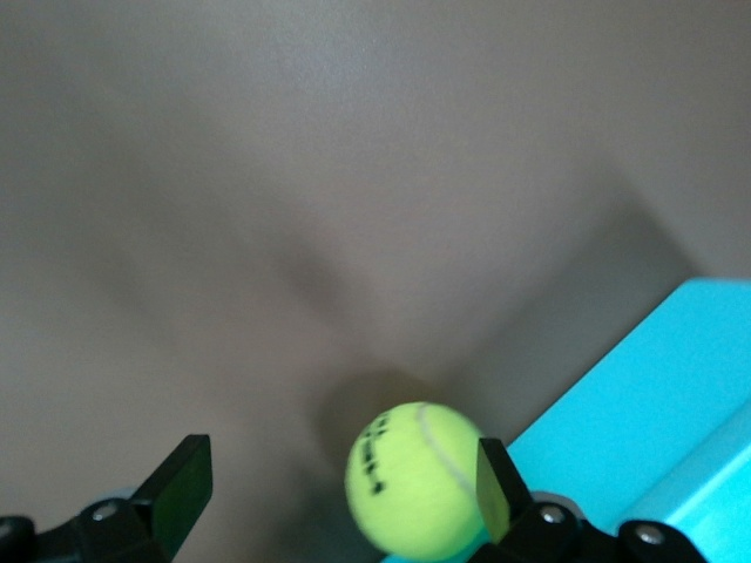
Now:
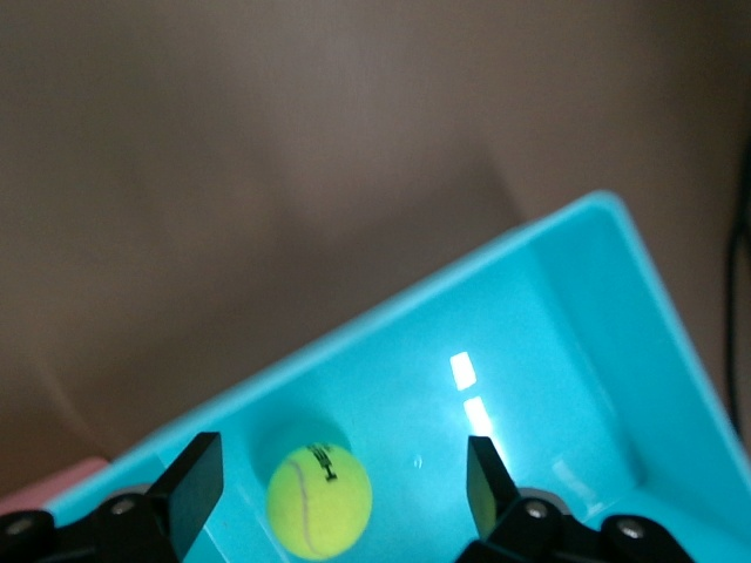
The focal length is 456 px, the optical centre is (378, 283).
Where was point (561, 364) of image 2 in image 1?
out of view
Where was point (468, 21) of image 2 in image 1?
[559, 57]
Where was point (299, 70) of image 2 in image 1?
[362, 200]
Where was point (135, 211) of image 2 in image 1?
[222, 435]
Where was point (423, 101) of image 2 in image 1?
[528, 183]
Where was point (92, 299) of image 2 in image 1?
[209, 546]
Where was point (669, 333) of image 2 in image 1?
out of view
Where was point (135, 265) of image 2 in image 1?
[244, 494]
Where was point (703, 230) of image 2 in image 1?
out of view
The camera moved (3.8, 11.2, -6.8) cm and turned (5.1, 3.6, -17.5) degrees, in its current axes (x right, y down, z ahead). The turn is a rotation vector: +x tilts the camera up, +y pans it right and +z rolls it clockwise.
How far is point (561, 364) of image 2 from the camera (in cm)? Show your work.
Match in image 1: out of view, so can't triangulate
Depth: about 31.5 cm
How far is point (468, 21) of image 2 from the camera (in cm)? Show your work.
Match in image 1: (559, 57)
Lens distortion: small
Without the rotation = (559, 57) rotated by (-5.1, -3.6, 17.5) degrees = (571, 166)
Parallax in y = 166 - 21 = 145 px
Pixels from centre = 166 - 283 = -117 px
Depth = (focal length * move down - pixels from centre * move ahead) / parallax = (456 * 11.2 - (-117) * (-6.8)) / 145 = (5107.2 - 795.6) / 145 = 4311.6 / 145 = 29.7 cm
